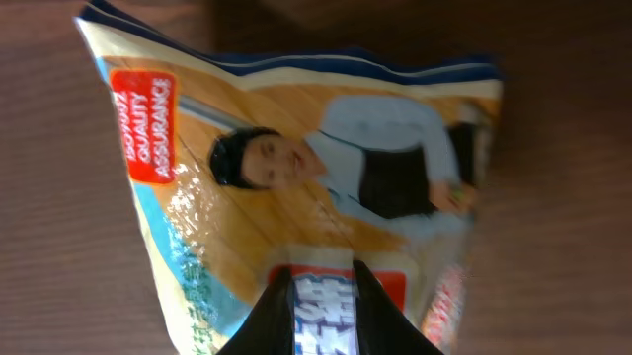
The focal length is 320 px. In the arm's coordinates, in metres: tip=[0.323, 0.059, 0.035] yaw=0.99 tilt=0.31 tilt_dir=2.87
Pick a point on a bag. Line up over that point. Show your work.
Bag: pixel (306, 156)
Going straight down, the gripper lands at: (312, 293)
Gap right in the image: about -0.002 m
Gap up in the image: about 0.041 m
Image right, in the arm's axes = (cos(yaw), sin(yaw)) = (cos(0.99), sin(0.99)) = (0.549, 0.836)
Image up, in the arm's axes = (-sin(yaw), cos(yaw)) = (-0.836, 0.549)
Move = gap right * image right + gap up * image up = -0.002 * (0.549, 0.836) + 0.041 * (-0.836, 0.549) = (-0.035, 0.021) m
Goal = tip + move = (0.323, 0.059) + (-0.035, 0.021) = (0.288, 0.080) m
Length of the move = sqrt((-0.035)^2 + 0.021^2) = 0.041 m
Lined up before moving (within 0.02 m)? 0.041 >= 0.02, so no
